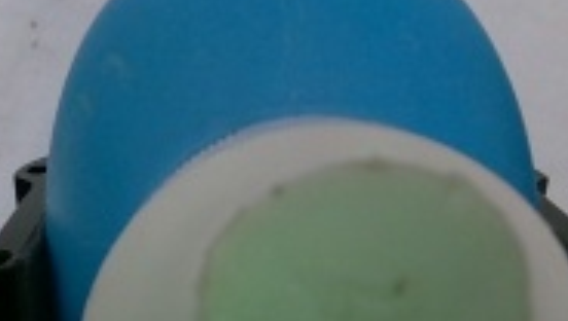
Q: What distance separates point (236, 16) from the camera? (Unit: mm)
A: 81 millimeters
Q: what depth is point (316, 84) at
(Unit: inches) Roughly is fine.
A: 3 inches
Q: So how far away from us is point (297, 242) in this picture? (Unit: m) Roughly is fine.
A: 0.06 meters
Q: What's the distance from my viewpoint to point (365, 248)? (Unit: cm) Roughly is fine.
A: 6 centimeters
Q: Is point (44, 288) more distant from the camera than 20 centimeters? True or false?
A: false
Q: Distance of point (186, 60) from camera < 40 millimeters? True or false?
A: false
